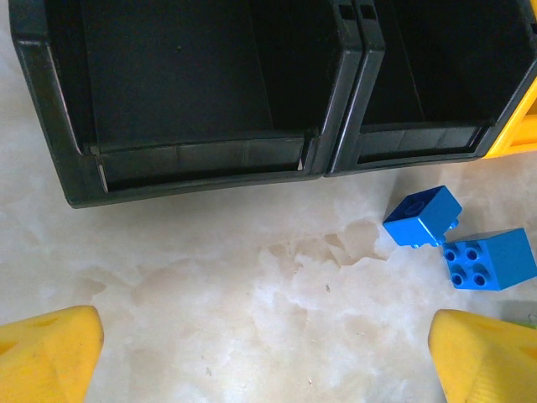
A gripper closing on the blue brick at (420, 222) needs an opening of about 4.3 cm.
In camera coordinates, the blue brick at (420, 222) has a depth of 18.6 cm.
